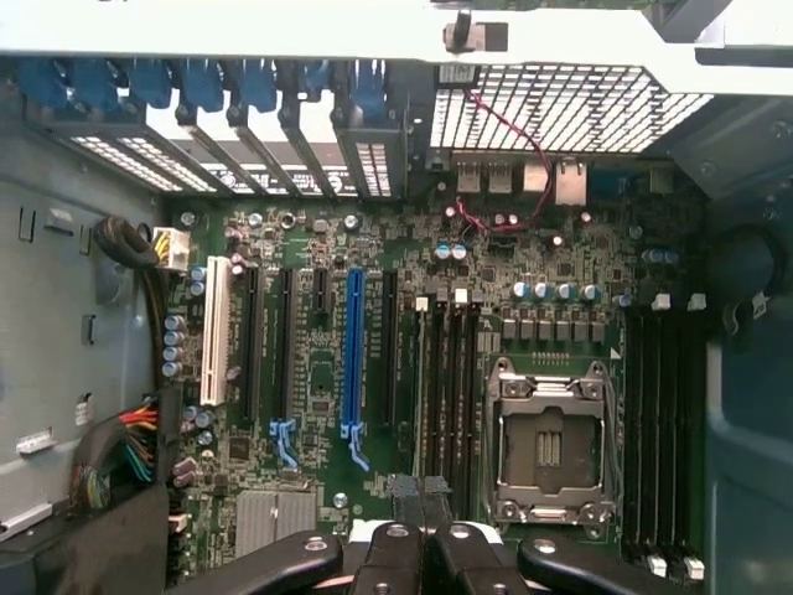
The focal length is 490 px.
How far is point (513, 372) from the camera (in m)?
0.289
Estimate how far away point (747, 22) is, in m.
0.159
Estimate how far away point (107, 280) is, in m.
0.249
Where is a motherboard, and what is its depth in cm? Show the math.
Position in the image: (359, 343)
Endpoints: (170, 378), (695, 359)
Size in the image = sqrt((695 - 170)**2 + (378 - 359)**2) = 525 px
Actual size ~ 31.4 cm
Distance from the camera = focal length * actual size / size in the image = 490 * 31.4 / 525 = 29.3 cm
